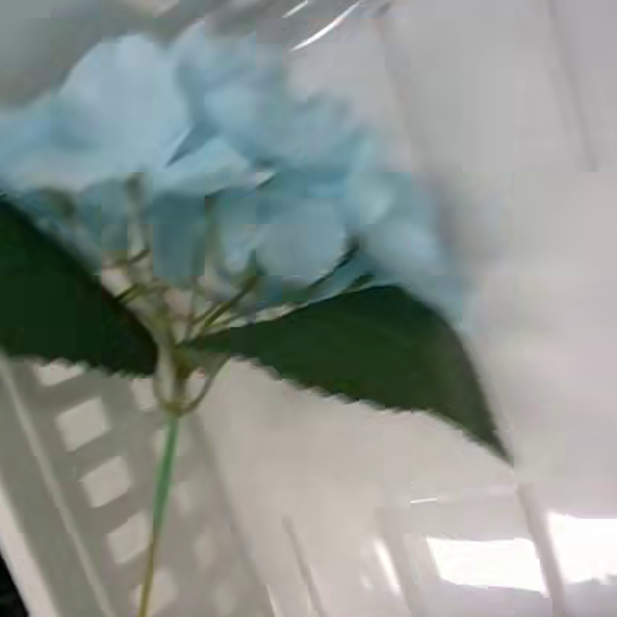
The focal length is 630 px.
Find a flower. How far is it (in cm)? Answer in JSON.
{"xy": [202, 144], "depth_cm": 17.8}
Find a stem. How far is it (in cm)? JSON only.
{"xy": [165, 472], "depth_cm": 23.0}
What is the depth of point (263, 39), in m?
0.233
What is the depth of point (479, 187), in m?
0.216
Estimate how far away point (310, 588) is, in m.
0.302
